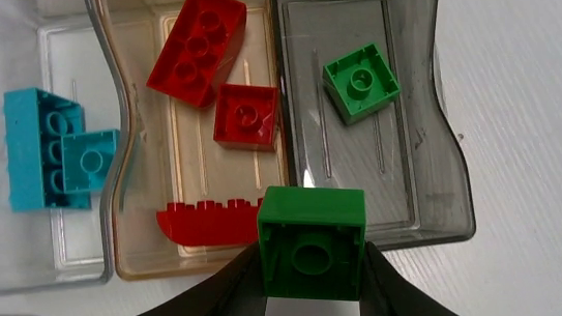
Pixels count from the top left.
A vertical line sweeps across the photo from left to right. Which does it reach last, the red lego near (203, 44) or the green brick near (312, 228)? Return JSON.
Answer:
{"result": "the green brick"}
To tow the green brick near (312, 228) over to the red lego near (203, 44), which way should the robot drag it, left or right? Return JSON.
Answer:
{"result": "left"}
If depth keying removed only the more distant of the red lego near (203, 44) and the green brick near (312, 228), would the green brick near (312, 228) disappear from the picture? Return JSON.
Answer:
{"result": "no"}
